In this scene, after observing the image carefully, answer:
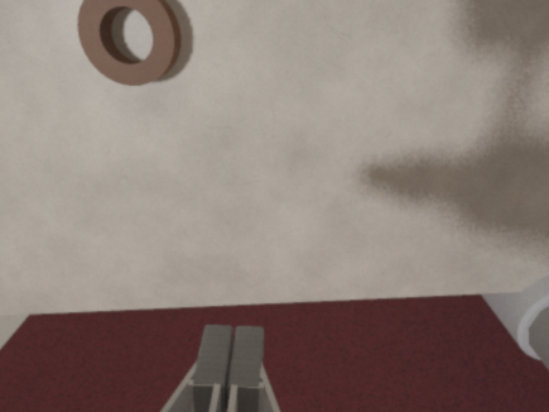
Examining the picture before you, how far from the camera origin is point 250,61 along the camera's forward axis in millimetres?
252

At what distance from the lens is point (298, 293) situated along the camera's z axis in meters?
0.337

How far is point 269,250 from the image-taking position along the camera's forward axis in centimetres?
31.7

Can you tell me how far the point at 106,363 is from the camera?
1.809ft

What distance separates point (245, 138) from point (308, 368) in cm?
37.5

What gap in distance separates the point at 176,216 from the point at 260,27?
154 mm

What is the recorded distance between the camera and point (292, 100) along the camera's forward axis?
0.263 meters

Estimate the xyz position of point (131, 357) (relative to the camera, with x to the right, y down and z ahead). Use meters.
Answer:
(-0.213, 0.225, 0.559)

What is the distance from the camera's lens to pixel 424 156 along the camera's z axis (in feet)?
0.921

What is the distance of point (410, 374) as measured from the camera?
0.503 meters

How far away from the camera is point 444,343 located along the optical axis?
548mm

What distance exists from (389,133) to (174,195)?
0.168 metres

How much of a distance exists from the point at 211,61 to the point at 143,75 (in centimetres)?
4.5

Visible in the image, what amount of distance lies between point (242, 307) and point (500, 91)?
19.78 inches

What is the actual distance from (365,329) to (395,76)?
0.431 m

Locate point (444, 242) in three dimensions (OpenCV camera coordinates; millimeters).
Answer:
(140, 30, 313)

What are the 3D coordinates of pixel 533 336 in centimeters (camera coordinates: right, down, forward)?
(21.9, 11.1, 32.3)

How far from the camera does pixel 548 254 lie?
0.318m
